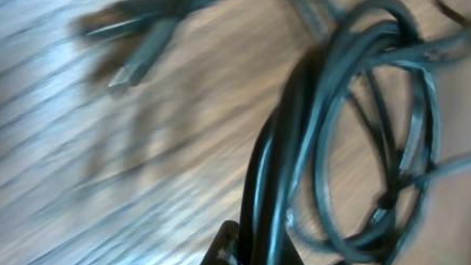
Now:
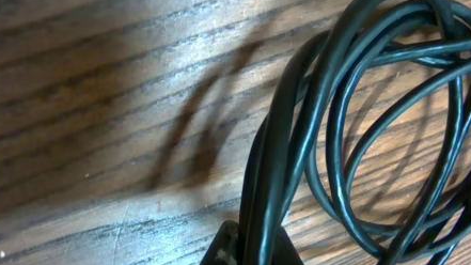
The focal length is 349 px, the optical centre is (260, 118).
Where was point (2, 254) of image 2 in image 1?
out of view
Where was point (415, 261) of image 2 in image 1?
hidden
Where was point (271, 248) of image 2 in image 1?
on the gripper
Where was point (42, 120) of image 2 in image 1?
out of view
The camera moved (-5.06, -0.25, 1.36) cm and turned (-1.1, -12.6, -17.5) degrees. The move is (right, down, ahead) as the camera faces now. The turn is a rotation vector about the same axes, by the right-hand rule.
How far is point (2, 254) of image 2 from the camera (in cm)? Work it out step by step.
In image 1: out of view, so can't triangulate
Depth by eye ≈ 9.1 cm
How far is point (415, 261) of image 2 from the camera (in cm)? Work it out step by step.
In image 1: hidden, so can't triangulate
Depth by eye ≈ 16.8 cm
